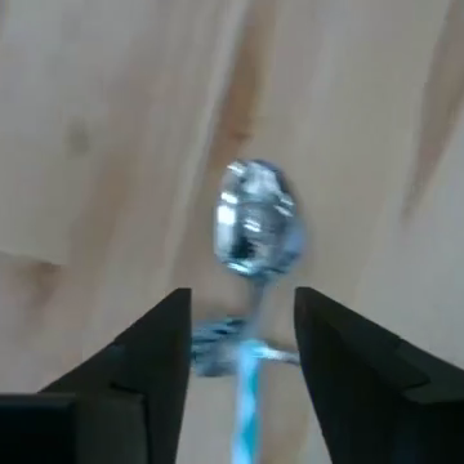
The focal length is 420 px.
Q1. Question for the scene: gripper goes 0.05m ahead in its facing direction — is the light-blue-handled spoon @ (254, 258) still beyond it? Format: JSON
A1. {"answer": true}

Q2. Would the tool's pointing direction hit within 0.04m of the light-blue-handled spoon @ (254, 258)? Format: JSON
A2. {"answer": true}

